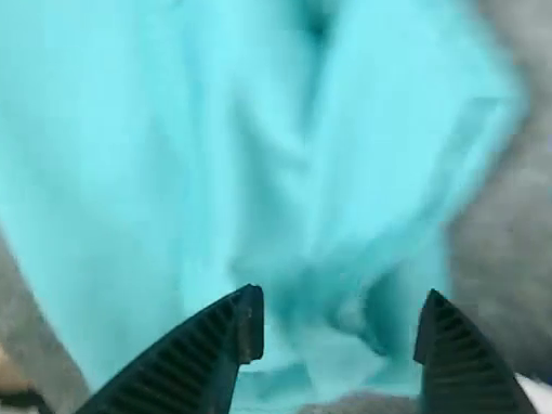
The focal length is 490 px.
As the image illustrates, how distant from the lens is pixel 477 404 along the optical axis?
0.086 metres

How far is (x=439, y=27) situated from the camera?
0.124 m

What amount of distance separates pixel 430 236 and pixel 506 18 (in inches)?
2.53

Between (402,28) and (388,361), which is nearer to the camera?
(402,28)

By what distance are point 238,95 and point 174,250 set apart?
0.057 metres

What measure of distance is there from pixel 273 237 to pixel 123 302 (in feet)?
0.201

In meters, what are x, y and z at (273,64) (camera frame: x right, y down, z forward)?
(-0.001, -0.038, 0.133)

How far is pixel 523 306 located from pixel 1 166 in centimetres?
17.3

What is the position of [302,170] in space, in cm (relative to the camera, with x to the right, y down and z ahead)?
(0.8, -1.1, 14.6)

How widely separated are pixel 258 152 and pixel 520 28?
0.076m

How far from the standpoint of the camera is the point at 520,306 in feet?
0.526

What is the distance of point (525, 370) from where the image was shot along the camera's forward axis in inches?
6.78

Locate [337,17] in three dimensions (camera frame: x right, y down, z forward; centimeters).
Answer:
(1.6, -4.8, 12.6)

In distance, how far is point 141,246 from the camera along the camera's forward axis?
0.537 feet

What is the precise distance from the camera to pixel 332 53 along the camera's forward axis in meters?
0.130

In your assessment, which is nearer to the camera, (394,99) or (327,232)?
(394,99)

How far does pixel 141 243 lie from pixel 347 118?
0.259 ft

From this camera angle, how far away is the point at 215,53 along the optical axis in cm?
13.3

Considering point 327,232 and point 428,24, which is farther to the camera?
point 327,232

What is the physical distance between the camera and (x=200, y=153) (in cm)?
14.7

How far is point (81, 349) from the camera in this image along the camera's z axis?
18.5cm
